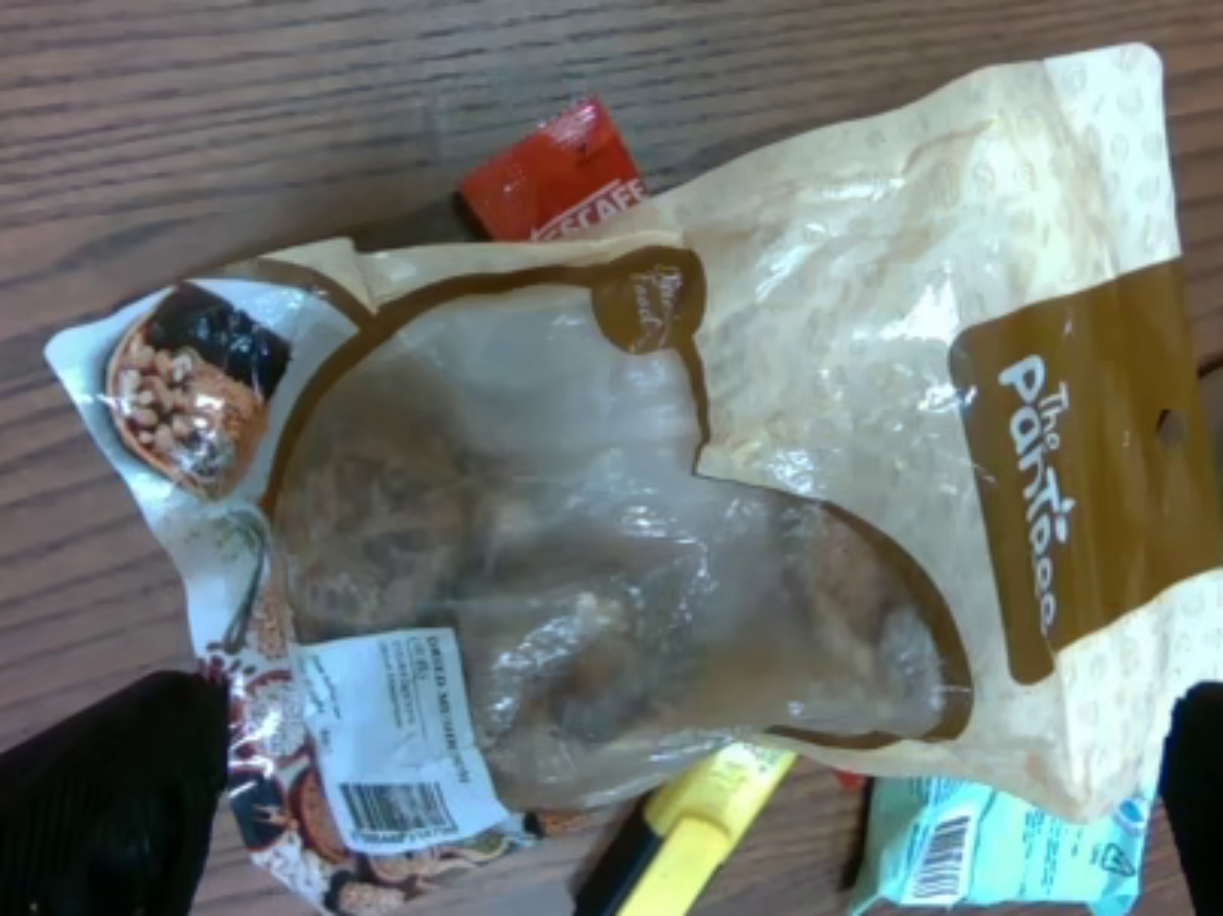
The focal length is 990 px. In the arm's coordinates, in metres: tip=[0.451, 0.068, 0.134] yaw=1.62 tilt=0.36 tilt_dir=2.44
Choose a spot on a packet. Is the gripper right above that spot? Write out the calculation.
Packet: at (684, 483)
Spot straight below the gripper: (575, 470)
Offset right in the image ≈ 0.020 m
Offset up in the image ≈ -0.003 m
Image right, in the arm's axes = (cos(yaw), sin(yaw)) = (cos(1.62), sin(1.62)) = (-0.049, 0.999)
Image up, in the arm's axes = (-sin(yaw), cos(yaw)) = (-0.999, -0.049)
Move = offset right × image right + offset up × image up = 0.020 × (-0.049, 0.999) + (-0.003) × (-0.999, -0.049) = (0.002, 0.020) m
Goal = tip + move = (0.451, 0.068) + (0.002, 0.020) = (0.453, 0.088) m
Length of the move = √(0.002² + 0.020²) = 0.02010 m
Lined up (within 0.02 m)? 0.02010 ≥ 0.02, so no
